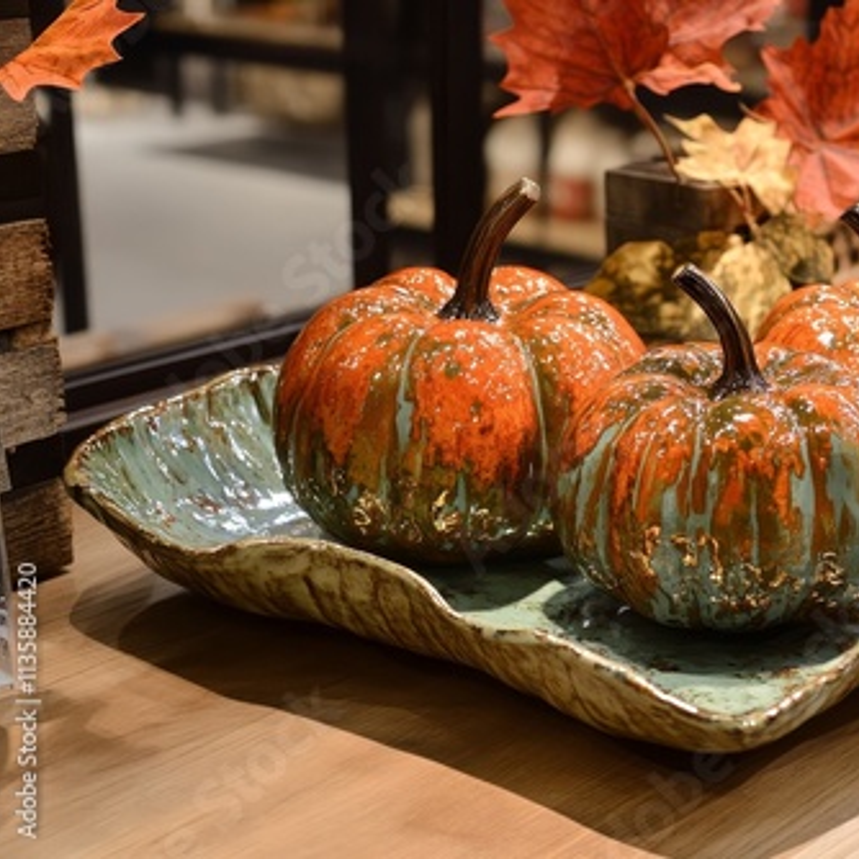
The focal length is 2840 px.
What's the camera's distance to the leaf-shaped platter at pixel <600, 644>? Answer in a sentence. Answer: That's 1045 mm.
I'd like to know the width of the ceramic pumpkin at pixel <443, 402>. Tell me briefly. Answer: Approximately 129 mm.
